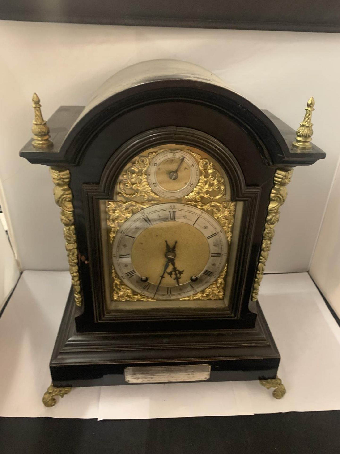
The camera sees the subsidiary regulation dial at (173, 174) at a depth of 61.7cm.
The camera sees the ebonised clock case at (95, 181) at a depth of 61.2cm.
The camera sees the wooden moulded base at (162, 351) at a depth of 72.2cm.
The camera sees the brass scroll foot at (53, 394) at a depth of 72.0cm.
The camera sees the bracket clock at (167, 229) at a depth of 66.0cm.
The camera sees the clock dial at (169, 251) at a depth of 67.5cm.
